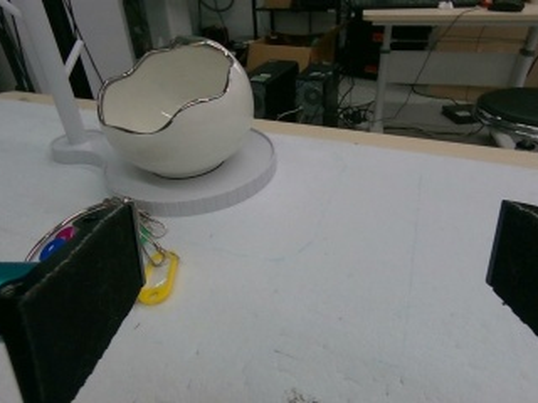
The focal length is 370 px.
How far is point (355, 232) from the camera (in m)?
0.280
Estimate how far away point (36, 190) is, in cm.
34.8
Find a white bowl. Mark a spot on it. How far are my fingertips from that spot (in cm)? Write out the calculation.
Where the fingertips would meet: pixel (304, 222), depth ≈ 11.2 cm
White bowl: pixel (200, 133), depth ≈ 28.5 cm
Ahead = object depth - fingertip depth = 28.5 - 11.2 = 17.3 cm
Right of the fingertips ≈ -6.7 cm
Down from the fingertips ≈ -5.9 cm
Straight-line distance = sqrt(ahead^2 + right^2 + down^2) = sqrt(17.3^2 + (-6.7)^2 + (-5.9)^2) = 19.5 cm
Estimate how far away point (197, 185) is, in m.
0.317
